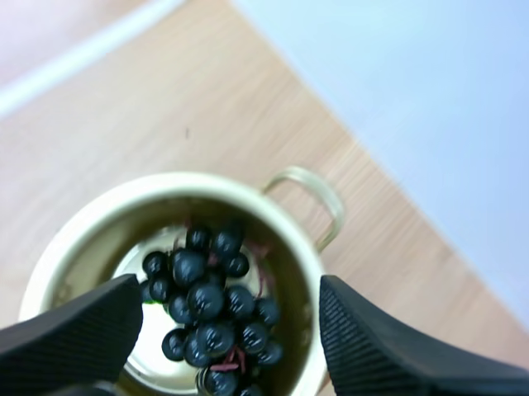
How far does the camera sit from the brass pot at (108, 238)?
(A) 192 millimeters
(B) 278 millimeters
(A)
